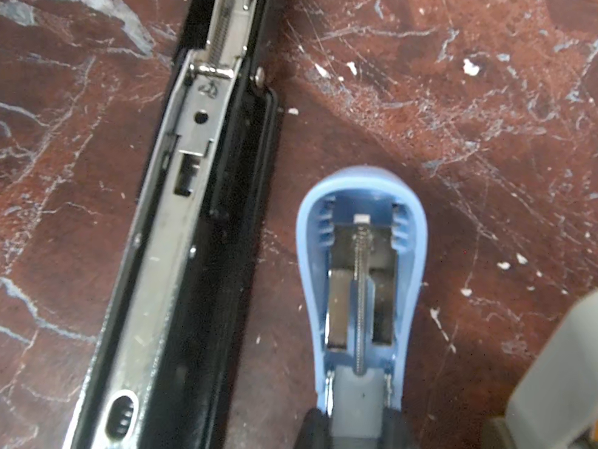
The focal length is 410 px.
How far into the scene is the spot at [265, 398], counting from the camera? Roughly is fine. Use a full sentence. By my estimate, the spot at [265, 398] is 13 cm from the camera.
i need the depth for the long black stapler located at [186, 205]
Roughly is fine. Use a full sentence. The range from the camera to the long black stapler located at [186, 205] is 11 cm.
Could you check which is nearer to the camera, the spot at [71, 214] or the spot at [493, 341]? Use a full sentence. The spot at [71, 214] and the spot at [493, 341] differ in depth, and the closer of them is the spot at [493, 341].
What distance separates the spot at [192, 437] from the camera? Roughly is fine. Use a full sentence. The distance from the camera to the spot at [192, 437] comes out to 12 cm.
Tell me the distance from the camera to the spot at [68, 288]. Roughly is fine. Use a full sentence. The distance from the camera to the spot at [68, 288] comes out to 14 cm.
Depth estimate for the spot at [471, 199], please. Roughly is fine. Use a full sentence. The spot at [471, 199] sits 13 cm from the camera.
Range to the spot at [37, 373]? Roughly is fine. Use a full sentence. The distance from the camera to the spot at [37, 373] comes out to 14 cm.
